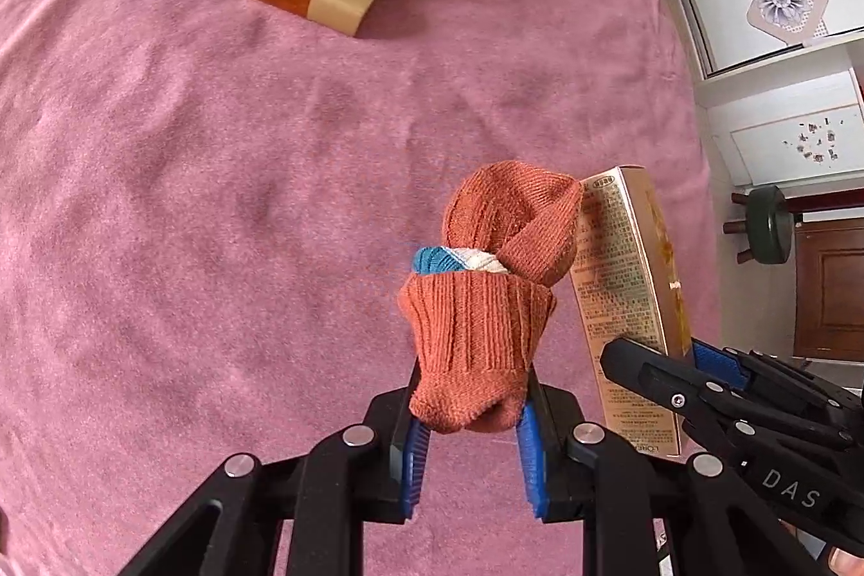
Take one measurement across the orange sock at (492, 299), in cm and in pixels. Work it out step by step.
True size ≈ 3.8 cm
Edges: (412, 273), (547, 318)
Apparent size = √((547 - 412)² + (318 - 273)²) = 142 px
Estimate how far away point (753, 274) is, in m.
1.617
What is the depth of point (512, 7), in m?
0.272
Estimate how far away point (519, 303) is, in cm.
9.9
